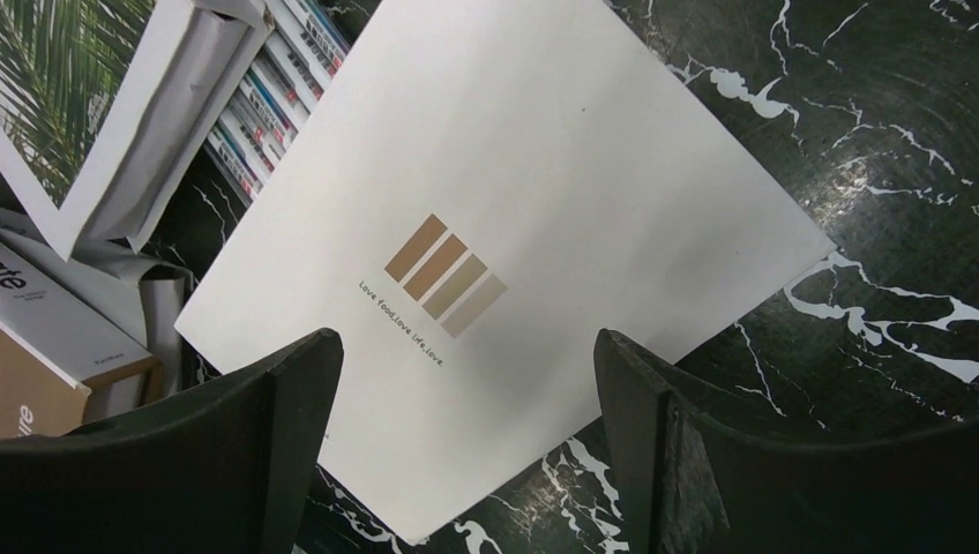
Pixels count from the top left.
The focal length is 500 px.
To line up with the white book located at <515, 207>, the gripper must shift right.
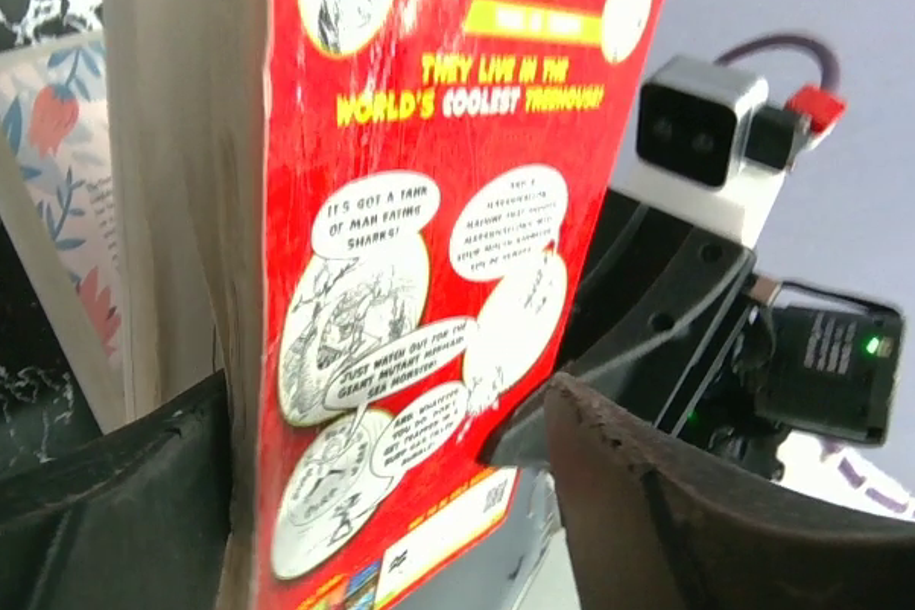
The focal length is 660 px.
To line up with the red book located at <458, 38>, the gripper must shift right.
